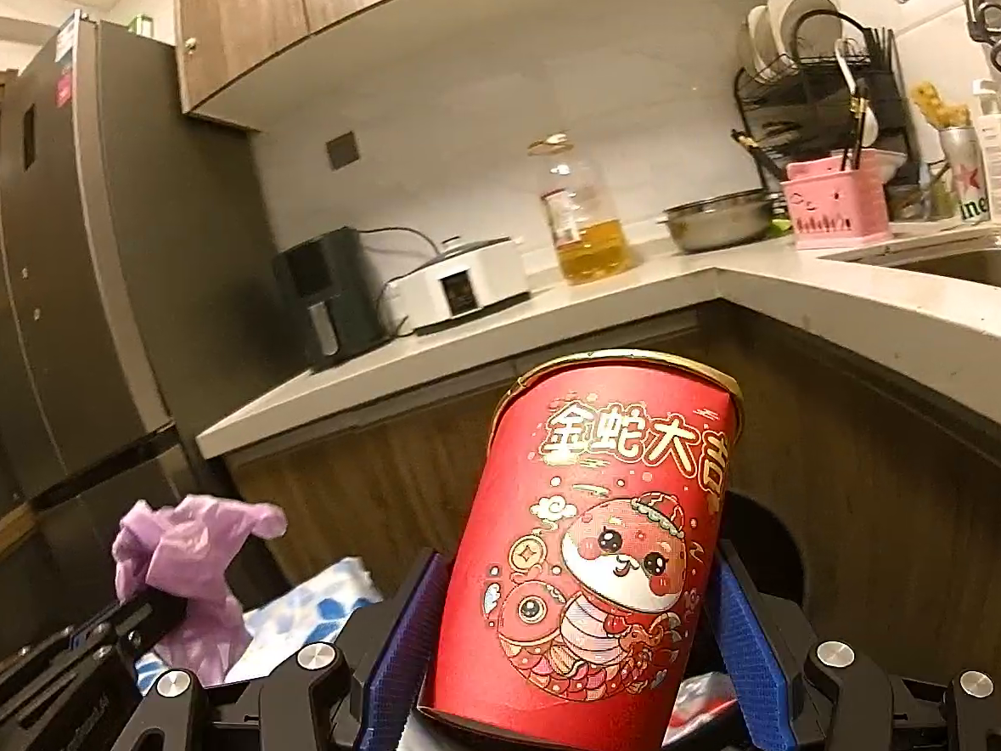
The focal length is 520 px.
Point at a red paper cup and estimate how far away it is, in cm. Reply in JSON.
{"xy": [587, 547], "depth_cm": 9.4}
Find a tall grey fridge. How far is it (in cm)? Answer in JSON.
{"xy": [158, 294], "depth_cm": 73.9}
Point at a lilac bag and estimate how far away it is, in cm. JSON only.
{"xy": [182, 547], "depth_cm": 13.3}
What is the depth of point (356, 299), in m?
1.083
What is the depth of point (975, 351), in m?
0.208
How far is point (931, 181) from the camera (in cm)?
73.4
